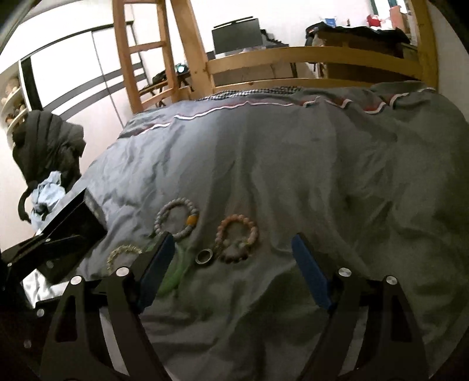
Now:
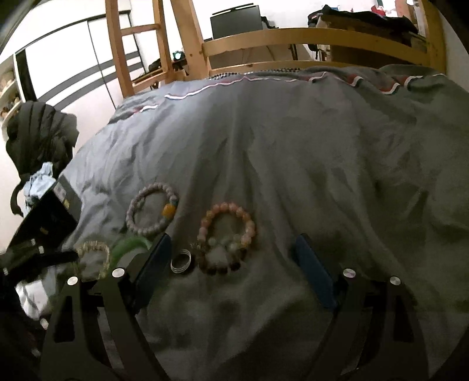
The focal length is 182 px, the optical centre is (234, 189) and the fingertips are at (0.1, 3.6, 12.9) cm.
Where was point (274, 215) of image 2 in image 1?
[271, 223]
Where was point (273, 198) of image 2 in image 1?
[270, 211]
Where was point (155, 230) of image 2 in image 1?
[180, 236]
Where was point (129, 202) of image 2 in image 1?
[156, 213]
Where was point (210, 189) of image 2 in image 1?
[223, 204]
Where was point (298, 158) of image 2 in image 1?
[290, 179]
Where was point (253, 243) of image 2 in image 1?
[256, 242]
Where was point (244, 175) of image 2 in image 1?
[249, 193]
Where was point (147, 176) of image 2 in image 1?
[170, 192]
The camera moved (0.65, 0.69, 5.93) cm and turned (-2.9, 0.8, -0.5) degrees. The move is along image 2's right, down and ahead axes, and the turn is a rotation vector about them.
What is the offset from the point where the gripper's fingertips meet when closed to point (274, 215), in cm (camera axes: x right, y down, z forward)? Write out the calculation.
Same point in image 1: (271, 223)
Lens distortion: small
Corrected for the turn = (271, 223) rotated by (2.9, -0.8, 0.5) degrees = (268, 214)
Parallax in x = 268 − 274 = -6 px, too small to triangulate
Depth by eye ≈ 13.8 cm
Right of the camera = (x − centre x) × depth / focal length = (274 − 234) × 13.8 / 182 = 3.0 cm
Down from the camera = (y − centre y) × depth / focal length = (215 − 189) × 13.8 / 182 = 2.0 cm
Offset = (right, down, depth) − fingertips = (3.0, 2.0, 13.8) − (0.1, 3.6, 12.9) = (2.9, -1.6, 0.9) cm
Between the fingers? maybe
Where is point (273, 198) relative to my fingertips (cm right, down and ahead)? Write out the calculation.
Same point in image 1: (270, 211)
Lens distortion: small
Corrected for the turn = (270, 211) rotated by (2.9, -0.8, 0.5) degrees = (267, 202)
Parallax in x = 267 − 273 = -6 px, too small to triangulate
Depth by eye ≈ 14.9 cm
Right of the camera = (x − centre x) × depth / focal length = (273 − 234) × 14.9 / 182 = 3.2 cm
Down from the camera = (y − centre y) × depth / focal length = (198 − 189) × 14.9 / 182 = 0.7 cm
Offset = (right, down, depth) − fingertips = (3.2, 0.7, 14.9) − (0.1, 3.6, 12.9) = (3.1, -2.9, 2.0) cm
Between the fingers? no
